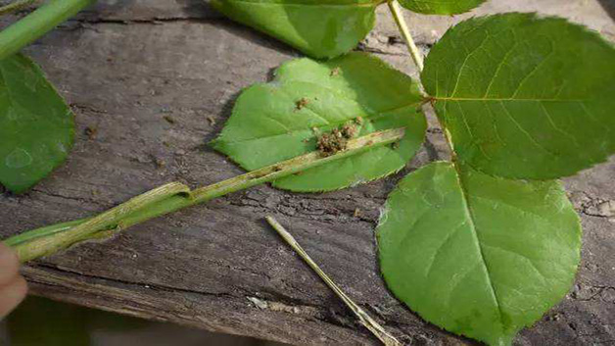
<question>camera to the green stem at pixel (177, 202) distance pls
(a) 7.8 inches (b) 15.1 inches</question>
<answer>(a)</answer>
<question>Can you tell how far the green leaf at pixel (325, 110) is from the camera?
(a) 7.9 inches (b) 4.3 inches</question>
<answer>(a)</answer>
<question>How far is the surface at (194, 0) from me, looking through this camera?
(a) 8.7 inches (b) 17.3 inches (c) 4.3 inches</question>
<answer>(a)</answer>
